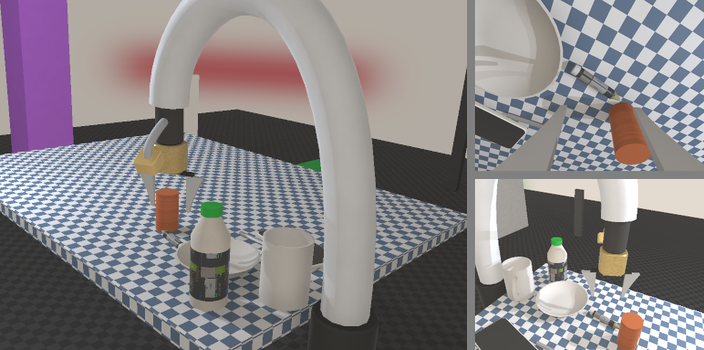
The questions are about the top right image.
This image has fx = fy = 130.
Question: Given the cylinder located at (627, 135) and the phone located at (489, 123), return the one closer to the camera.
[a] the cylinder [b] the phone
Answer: [a]

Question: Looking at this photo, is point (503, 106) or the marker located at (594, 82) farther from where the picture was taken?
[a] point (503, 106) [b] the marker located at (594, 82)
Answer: [a]

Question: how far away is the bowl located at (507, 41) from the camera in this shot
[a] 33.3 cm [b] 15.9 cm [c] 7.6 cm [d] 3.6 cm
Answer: [b]

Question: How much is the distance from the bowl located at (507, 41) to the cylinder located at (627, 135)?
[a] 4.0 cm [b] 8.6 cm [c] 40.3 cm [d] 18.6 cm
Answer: [d]

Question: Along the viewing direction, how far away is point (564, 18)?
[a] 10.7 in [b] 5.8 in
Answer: [b]

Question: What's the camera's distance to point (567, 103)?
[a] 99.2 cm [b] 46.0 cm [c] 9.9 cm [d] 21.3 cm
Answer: [d]

